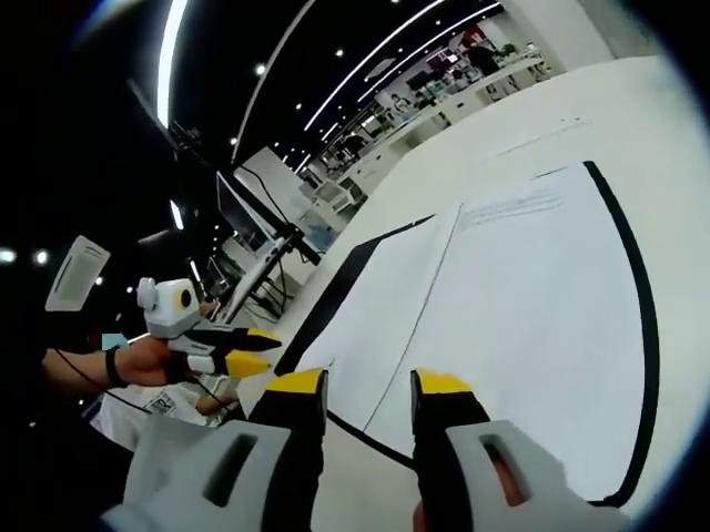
Between the spot at pixel [275, 161] and the spot at pixel [283, 244], the object deeper in the scene is the spot at pixel [275, 161].
From the viewpoint of this photo, the spot at pixel [397, 469] is 12.2 cm away.
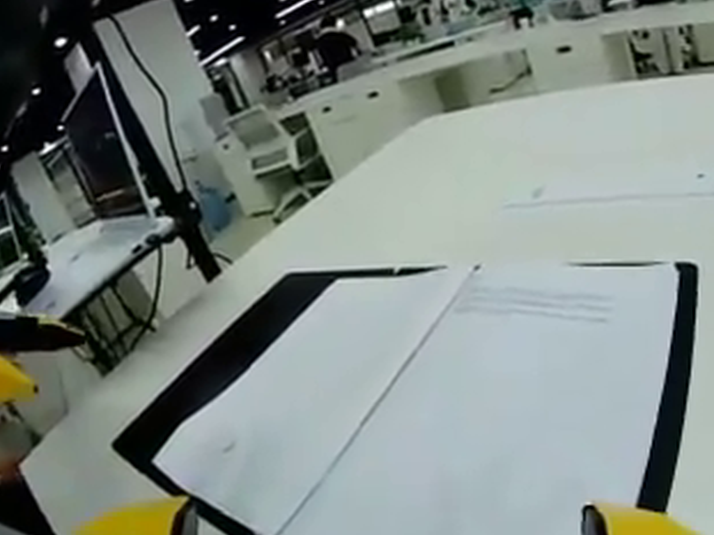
Between the spot at pixel [416, 182] and the spot at pixel [425, 331], the object deeper in the scene is the spot at pixel [416, 182].
From the viewpoint of this photo, the spot at pixel [308, 506] is 27.2 cm away.
